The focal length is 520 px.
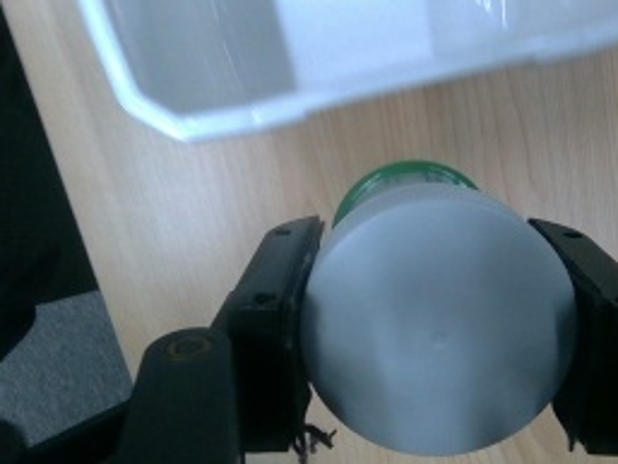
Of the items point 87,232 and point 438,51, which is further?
point 87,232

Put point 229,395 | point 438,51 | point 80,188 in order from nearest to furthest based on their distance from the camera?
point 229,395 < point 438,51 < point 80,188

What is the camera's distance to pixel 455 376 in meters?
0.078

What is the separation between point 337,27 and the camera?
273 mm

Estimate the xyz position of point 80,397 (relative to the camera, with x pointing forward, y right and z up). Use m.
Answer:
(1.016, -0.418, -0.308)

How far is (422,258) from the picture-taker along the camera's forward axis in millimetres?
76

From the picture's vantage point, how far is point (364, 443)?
332 mm

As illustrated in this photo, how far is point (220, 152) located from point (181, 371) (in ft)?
0.769

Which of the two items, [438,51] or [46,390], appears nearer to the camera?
[438,51]

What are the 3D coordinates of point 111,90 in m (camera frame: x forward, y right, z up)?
(0.287, -0.102, 0.074)

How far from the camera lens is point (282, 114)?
0.928 ft

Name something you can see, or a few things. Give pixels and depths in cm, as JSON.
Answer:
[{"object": "grey cylinder", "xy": [438, 328], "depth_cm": 7.7}]

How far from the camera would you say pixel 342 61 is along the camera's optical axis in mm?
277

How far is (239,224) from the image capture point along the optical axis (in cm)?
30.1

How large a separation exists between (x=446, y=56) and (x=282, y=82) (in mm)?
88

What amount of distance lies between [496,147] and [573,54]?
2.45 inches

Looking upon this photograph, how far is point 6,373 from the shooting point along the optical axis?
3.308 feet

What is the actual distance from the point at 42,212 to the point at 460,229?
32.1 centimetres
